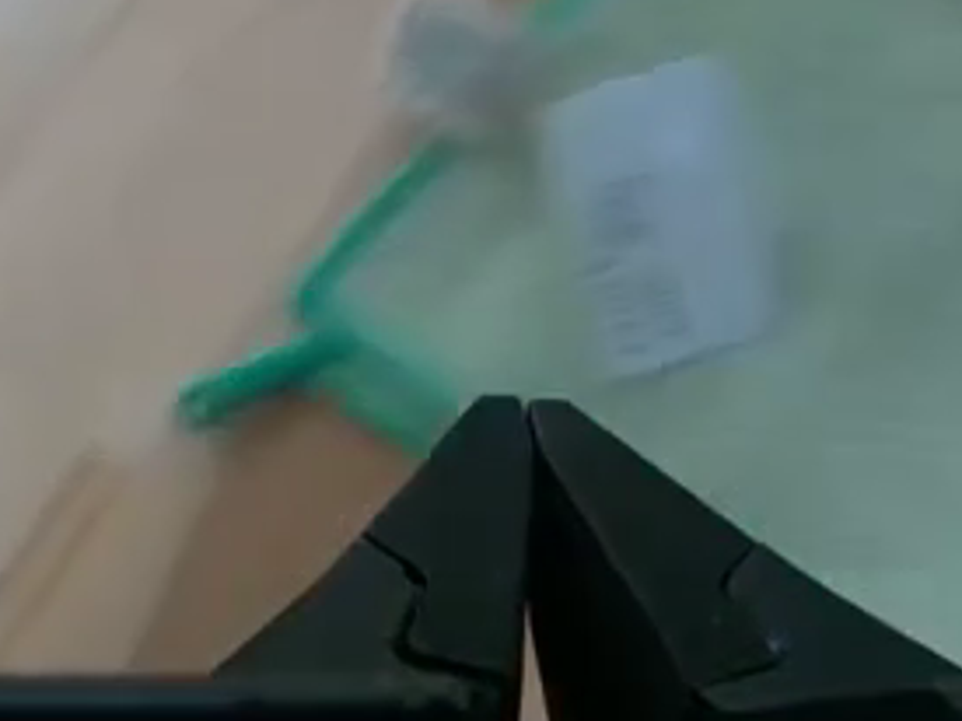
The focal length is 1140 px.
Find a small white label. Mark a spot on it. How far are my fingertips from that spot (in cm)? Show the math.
Where the fingertips would meet: at (543, 457), depth ≈ 11.0 cm
Small white label: at (652, 180), depth ≈ 22.0 cm
Ahead = object depth − fingertip depth = 22.0 − 11.0 = 11.0 cm
Right of the fingertips ≈ 3.1 cm
Down from the fingertips ≈ -3.4 cm
Distance = √(ahead² + right² + down²) = √(11.0² + 3.1² + (-3.4)²) = 11.9 cm
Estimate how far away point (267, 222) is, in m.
0.232
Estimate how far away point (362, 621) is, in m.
0.063
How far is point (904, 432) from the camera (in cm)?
19.8
